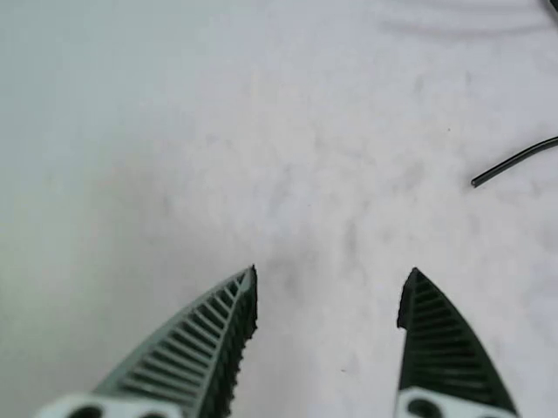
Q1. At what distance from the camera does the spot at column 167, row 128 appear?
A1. 18.9 cm.

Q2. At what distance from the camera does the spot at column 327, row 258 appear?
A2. 16.2 cm.

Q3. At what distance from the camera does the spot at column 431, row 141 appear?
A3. 16.8 cm.

